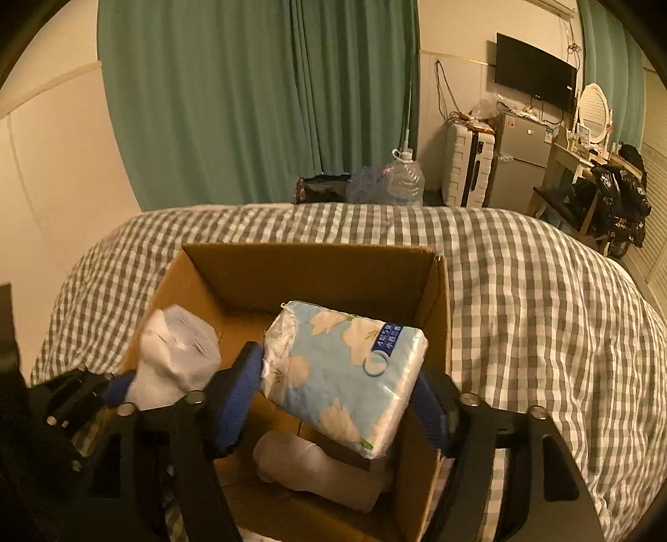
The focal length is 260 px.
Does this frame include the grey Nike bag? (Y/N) N
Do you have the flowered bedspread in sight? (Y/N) N
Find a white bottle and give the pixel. [316, 471]
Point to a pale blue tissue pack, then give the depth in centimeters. [345, 370], 9.2 centimetres
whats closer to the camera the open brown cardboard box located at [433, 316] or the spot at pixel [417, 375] The spot at pixel [417, 375] is closest.
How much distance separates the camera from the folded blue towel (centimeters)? I don't see any folded blue towel in this image.
